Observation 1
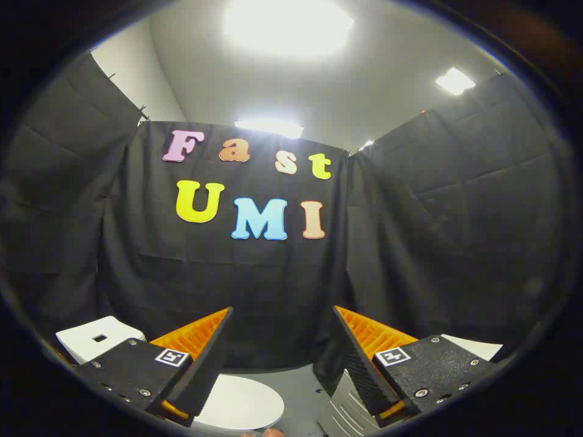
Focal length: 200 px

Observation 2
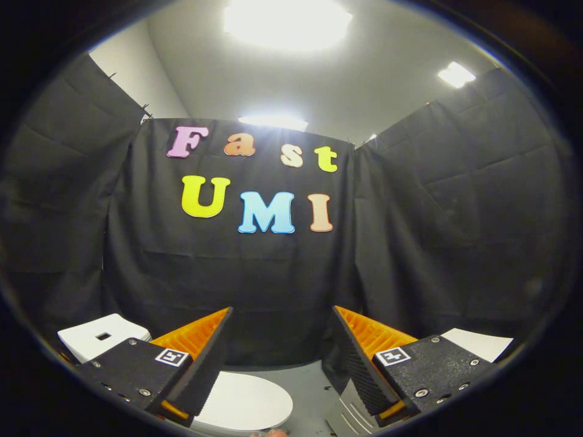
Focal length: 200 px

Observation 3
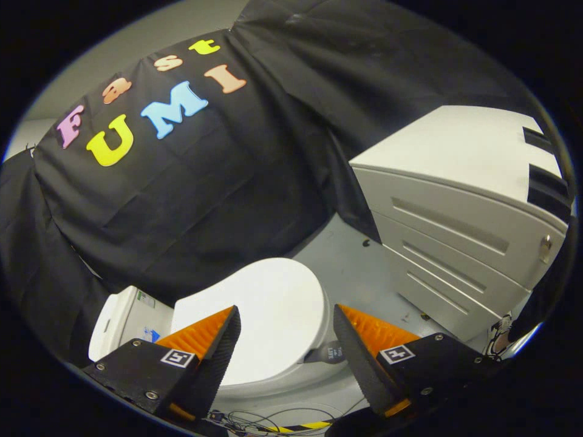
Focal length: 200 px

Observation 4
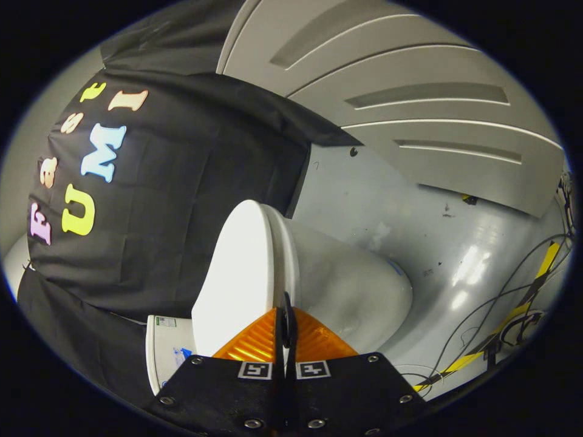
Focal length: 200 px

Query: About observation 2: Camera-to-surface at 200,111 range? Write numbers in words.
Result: Two hundred seventy-seven centimetres.
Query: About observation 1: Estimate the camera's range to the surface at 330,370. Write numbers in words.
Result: Eighty-nine centimetres.
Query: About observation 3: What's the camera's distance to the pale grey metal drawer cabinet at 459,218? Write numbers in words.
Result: Nineteen centimetres.
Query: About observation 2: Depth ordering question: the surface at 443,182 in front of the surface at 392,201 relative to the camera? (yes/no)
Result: Yes.
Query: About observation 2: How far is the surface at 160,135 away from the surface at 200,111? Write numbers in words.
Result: Two hundred twenty centimetres.
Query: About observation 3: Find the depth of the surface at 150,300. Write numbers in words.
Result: Forty-three centimetres.
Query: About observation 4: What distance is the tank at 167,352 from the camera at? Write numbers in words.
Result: Thirty centimetres.
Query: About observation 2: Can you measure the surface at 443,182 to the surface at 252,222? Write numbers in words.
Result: One hundred ten centimetres.
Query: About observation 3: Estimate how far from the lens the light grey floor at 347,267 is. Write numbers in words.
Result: Eighty-eight centimetres.
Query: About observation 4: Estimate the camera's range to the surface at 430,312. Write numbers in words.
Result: Thirty centimetres.
